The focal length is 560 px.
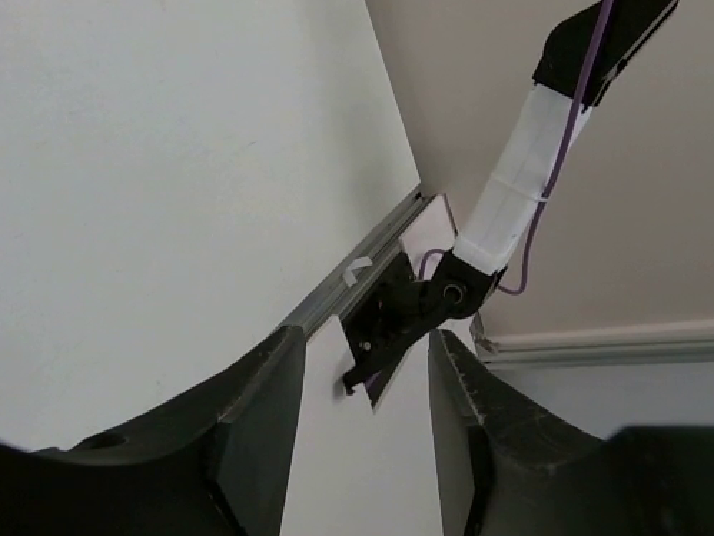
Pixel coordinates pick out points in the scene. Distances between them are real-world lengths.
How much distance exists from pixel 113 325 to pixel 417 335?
336 mm

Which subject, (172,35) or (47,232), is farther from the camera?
(172,35)

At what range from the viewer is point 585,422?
86.0 cm

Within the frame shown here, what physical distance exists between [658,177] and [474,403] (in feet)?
2.53

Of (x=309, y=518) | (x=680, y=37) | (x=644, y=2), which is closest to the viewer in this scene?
(x=644, y=2)

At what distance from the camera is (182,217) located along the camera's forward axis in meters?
0.44

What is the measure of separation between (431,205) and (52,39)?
583mm

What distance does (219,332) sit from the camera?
45.6 cm

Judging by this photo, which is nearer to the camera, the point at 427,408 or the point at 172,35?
the point at 172,35

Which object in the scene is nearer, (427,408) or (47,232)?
(47,232)

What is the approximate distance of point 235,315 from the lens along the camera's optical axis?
47.5 cm

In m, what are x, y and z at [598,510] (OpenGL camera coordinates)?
(0.016, -0.016, -0.036)

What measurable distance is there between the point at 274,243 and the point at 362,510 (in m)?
0.30

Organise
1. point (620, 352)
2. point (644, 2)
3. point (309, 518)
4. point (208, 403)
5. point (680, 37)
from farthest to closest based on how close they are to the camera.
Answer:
point (620, 352) > point (680, 37) > point (309, 518) > point (644, 2) > point (208, 403)

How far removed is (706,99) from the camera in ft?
2.22

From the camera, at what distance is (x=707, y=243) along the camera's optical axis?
756 mm

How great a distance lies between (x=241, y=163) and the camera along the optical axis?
504 mm

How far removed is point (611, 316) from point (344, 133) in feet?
1.69

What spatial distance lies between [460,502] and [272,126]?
51.2 centimetres

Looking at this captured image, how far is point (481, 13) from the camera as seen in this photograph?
741mm

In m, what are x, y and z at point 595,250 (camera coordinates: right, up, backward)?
(0.357, 0.026, -0.822)

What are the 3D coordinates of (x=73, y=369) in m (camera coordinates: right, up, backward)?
(-0.172, -0.062, -0.346)

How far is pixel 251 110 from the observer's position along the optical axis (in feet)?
1.72
